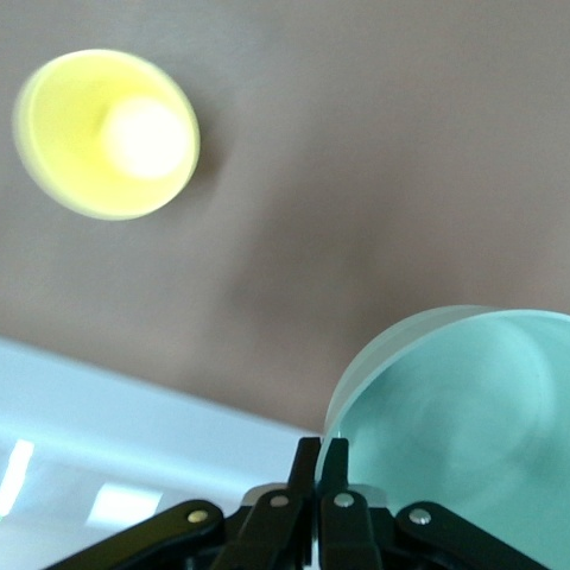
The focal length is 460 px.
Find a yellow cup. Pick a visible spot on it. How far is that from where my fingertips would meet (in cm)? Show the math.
Where the fingertips would meet: pixel (322, 464), depth ~ 16.4 cm
Yellow cup: pixel (106, 133), depth ~ 28.7 cm
Forward = object depth - fingertip depth = 28.7 - 16.4 = 12.3 cm
Right of the fingertips ~ -14.4 cm
Down from the fingertips ~ -16.1 cm
Distance = sqrt(forward**2 + right**2 + down**2) = sqrt(12.3**2 + (-14.4)**2 + (-16.1)**2) = 24.9 cm
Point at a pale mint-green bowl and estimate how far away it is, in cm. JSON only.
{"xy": [512, 418], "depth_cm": 20.2}
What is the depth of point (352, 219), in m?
0.346
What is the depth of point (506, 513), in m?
0.190
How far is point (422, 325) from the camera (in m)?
0.153
